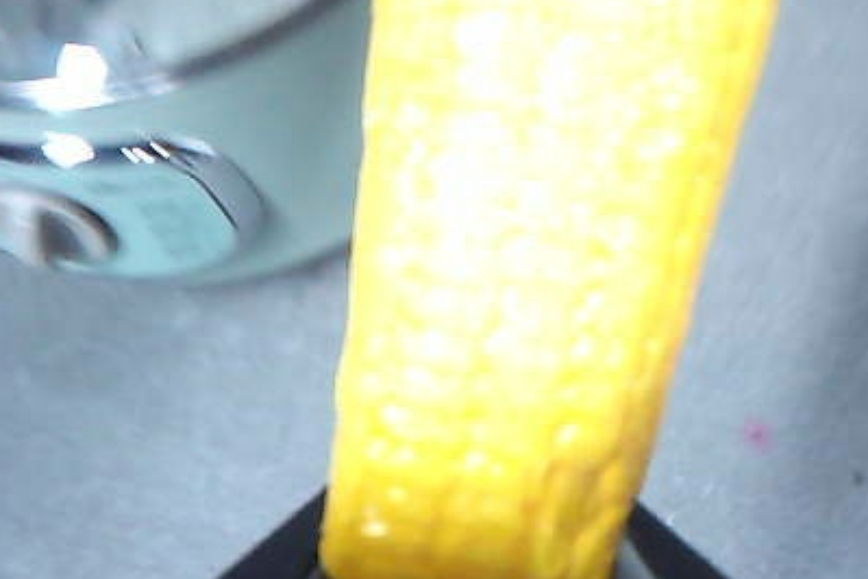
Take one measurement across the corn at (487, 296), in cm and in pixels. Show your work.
Actual span ≈ 3.8 cm
Edge pixels: (351, 284), (689, 316)
Span in pixels = √((689 - 351)² + (316 - 284)²) = 340 px
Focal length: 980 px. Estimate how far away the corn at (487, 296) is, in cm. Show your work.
Distance from the camera = focal length × actual span / span in pixels = 980 × 3.8 / 340 = 11.0 cm
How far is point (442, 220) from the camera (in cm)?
10.3
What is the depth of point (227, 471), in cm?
36.5
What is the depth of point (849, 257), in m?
0.377
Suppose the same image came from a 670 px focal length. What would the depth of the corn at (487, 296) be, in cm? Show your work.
Distance from the camera = focal length × actual span / span in pixels = 670 × 3.8 / 340 = 7.5 cm
